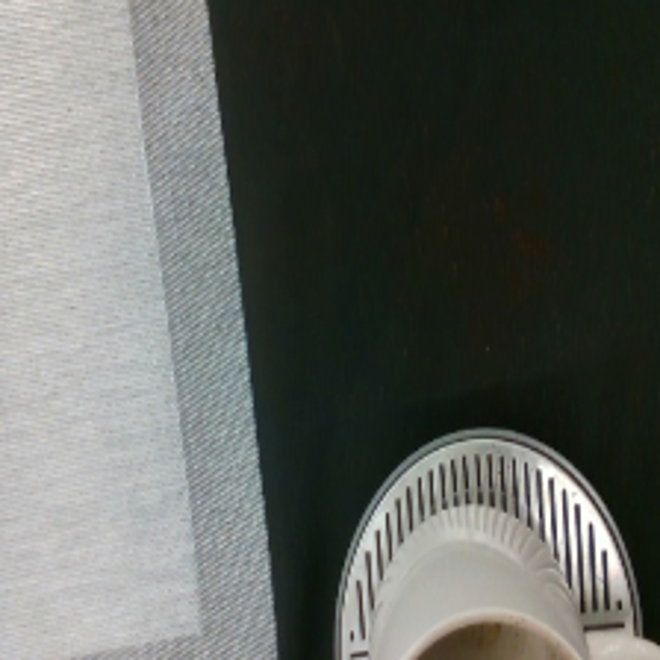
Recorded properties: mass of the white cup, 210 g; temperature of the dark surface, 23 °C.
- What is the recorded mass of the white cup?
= 210 g
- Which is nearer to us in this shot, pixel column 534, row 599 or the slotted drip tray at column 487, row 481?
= pixel column 534, row 599
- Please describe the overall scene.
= A dark surface fills much of the view, with a pale grey woven cloth or mat with a darker grey border lying along the left side. At the lower right, a white cup with a ridged base stands on a round, silver-coloured piece with dark slots, and both are cut off by the bottom edge of the image.
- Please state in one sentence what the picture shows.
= The picture shows a white cup on a round, slotted, silver-coloured base, beside a pale grey woven cloth or mat on a dark surface.
